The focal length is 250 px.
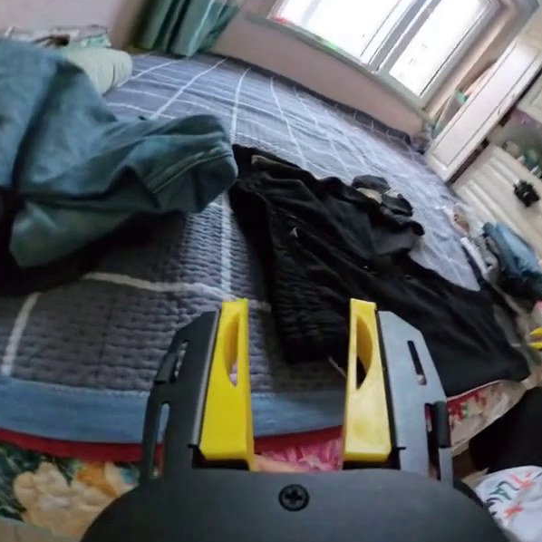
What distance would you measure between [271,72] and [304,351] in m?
2.16

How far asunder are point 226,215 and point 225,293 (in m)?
0.15

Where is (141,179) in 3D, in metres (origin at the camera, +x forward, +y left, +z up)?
(0.193, 0.108, 0.078)

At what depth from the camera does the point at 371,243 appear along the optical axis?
463mm

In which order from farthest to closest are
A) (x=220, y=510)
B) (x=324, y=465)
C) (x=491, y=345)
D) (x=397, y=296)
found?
(x=491, y=345) → (x=397, y=296) → (x=324, y=465) → (x=220, y=510)

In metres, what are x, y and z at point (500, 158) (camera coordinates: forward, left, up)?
(1.342, -1.698, 0.930)

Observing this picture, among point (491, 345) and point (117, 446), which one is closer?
point (117, 446)

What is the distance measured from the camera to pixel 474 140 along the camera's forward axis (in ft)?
4.85

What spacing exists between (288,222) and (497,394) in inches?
25.32

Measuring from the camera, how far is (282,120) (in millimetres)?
899

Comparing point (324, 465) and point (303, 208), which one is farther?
point (303, 208)

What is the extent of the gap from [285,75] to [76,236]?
2137mm

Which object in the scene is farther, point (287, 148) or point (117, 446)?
point (287, 148)

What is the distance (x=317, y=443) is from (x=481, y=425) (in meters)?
0.45

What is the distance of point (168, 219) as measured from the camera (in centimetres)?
31.8

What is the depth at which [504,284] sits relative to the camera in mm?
719

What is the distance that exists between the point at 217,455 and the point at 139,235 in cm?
28.1

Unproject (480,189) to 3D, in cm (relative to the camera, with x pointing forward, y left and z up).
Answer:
(148.3, -156.2, 67.1)

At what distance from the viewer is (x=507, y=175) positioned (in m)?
1.29

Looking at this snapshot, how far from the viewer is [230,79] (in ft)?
3.87

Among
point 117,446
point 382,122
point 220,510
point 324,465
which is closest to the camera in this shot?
point 220,510

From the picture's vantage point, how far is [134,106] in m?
0.53

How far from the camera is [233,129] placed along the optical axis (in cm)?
62.6
